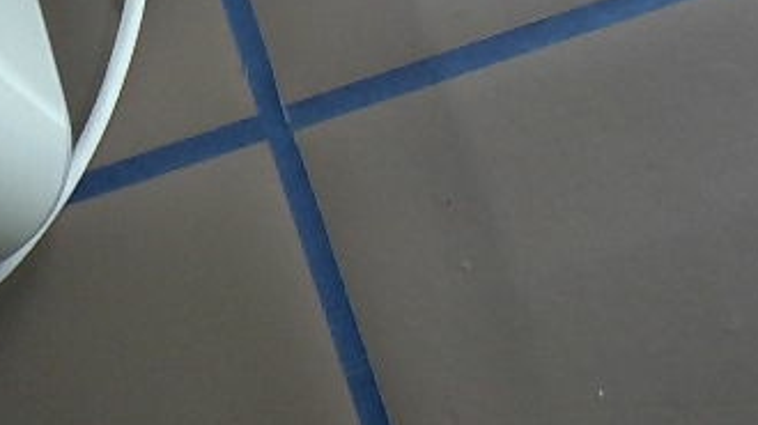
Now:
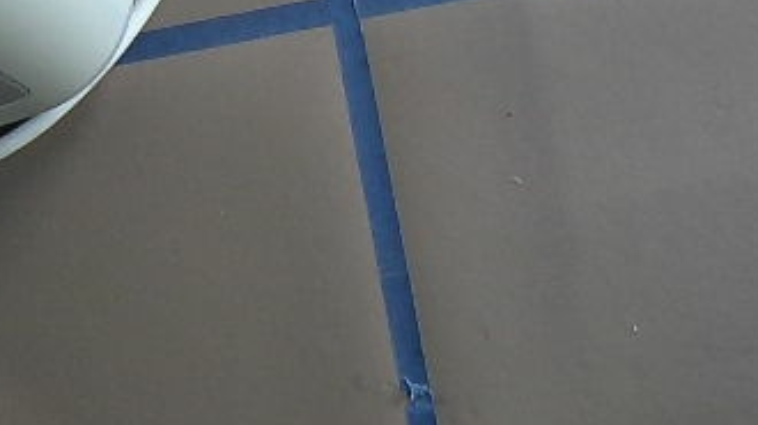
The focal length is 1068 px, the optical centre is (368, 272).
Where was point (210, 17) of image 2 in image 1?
[150, 148]
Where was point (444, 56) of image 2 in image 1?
[379, 155]
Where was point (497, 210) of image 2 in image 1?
[449, 296]
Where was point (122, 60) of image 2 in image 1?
[72, 200]
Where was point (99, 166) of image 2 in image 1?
[62, 304]
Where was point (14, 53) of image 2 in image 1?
out of view
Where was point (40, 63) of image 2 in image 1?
out of view
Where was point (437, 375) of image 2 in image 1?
out of view
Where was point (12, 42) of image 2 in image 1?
out of view
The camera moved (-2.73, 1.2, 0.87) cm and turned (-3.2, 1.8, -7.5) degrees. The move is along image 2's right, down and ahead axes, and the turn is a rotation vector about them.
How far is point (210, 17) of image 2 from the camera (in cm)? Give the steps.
Same point in image 1: (150, 148)
Lens distortion: small
With the camera's turn undone = (150, 148) rotated by (3.2, -1.8, 7.5) degrees = (135, 56)
Disparity in x = 135 - 210 = -75 px
Pixels from centre = 135 - 368 = -233 px
Depth = (focal length * move right - pixels from centre * move ahead) / disparity = (1068 * (-2.73) - (-233) * 0.87) / (-75) = (-2915.64 - (-202.71)) / (-75) = -2712.93 / (-75) = 36.2 cm
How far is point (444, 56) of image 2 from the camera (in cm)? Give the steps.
Same point in image 1: (379, 155)
Lens distortion: small
With the camera's turn undone = (379, 155) rotated by (3.2, -1.8, 7.5) degrees = (365, 95)
Disparity in x = 365 - 444 = -79 px
Pixels from centre = 365 - 368 = -3 px
Depth = (focal length * move right - pixels from centre * move ahead) / disparity = (1068 * (-2.73) - (-3) * 0.87) / (-79) = (-2915.64 - (-2.61)) / (-79) = -2913.03 / (-79) = 36.9 cm
